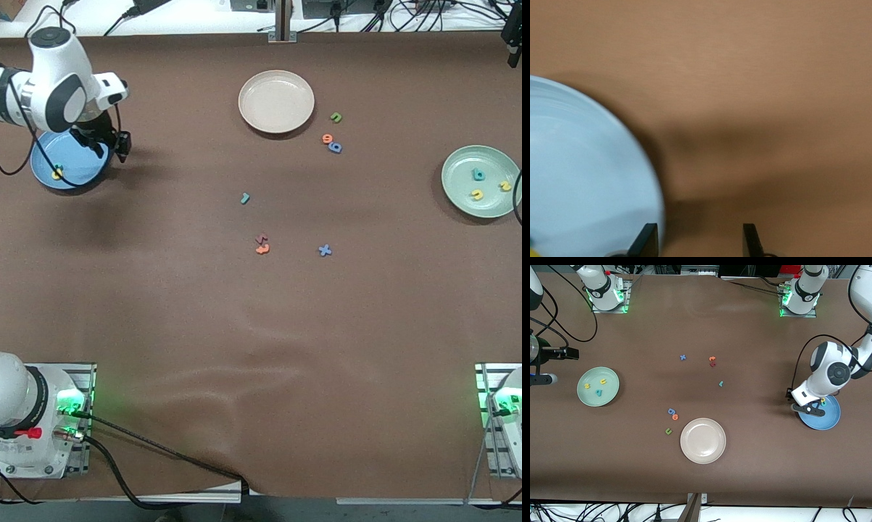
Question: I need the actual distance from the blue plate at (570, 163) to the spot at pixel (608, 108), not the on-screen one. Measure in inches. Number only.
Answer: 2.1

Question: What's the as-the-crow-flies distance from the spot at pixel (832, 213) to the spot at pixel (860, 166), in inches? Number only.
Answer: 1.7

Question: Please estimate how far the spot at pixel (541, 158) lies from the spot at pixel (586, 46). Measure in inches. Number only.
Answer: 3.6

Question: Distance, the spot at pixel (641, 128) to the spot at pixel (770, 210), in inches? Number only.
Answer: 4.8

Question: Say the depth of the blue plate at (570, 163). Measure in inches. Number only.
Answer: 7.8

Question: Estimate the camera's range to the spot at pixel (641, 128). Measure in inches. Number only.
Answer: 7.7

